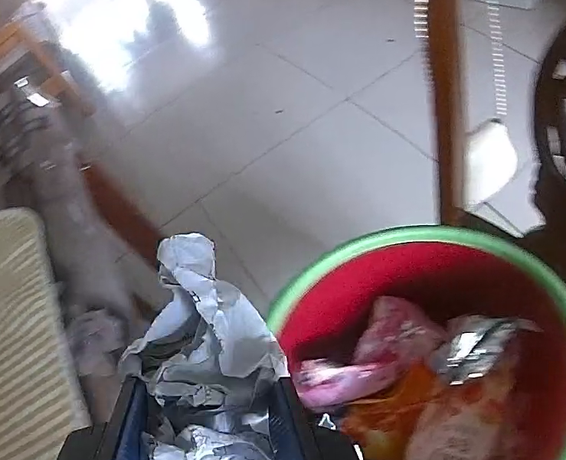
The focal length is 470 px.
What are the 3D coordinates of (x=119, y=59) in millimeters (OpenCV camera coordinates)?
(-843, -937, 2309)

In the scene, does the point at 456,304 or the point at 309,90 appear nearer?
the point at 456,304

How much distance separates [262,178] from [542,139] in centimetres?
106.8

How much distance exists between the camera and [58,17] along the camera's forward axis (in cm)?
330.6

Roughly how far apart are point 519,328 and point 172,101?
1.749 metres

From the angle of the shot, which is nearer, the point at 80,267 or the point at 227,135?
the point at 80,267

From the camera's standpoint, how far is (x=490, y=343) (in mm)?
321

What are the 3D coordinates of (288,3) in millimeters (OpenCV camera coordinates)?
(58, -1063, 2036)

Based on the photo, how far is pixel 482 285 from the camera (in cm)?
36.7

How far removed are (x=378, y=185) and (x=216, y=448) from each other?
1.204 m

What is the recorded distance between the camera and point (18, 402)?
283 millimetres

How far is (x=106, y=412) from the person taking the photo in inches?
10.24

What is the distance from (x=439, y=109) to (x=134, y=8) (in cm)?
280.2

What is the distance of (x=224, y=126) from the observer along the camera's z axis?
1629 mm

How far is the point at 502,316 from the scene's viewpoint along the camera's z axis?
36.7 cm

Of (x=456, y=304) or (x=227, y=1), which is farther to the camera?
(x=227, y=1)

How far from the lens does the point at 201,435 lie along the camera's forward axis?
0.350 feet
